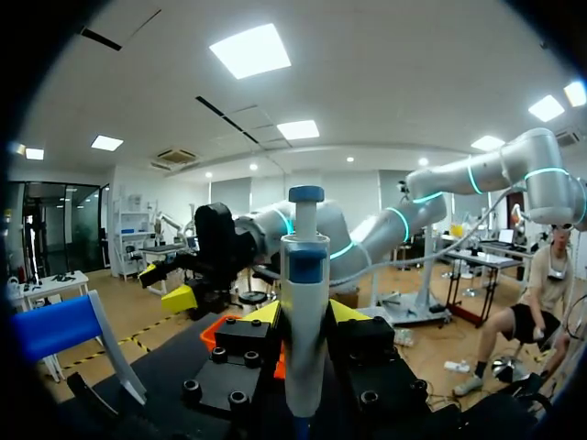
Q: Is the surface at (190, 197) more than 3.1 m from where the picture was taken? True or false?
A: True
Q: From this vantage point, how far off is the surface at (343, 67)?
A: 1.38 m
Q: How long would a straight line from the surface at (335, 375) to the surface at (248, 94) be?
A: 2.52 m
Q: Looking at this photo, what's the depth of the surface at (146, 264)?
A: 2.48 m
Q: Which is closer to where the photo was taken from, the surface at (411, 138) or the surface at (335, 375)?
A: The surface at (335, 375)
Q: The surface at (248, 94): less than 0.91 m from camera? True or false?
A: False
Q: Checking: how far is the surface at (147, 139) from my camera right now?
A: 2.27 m
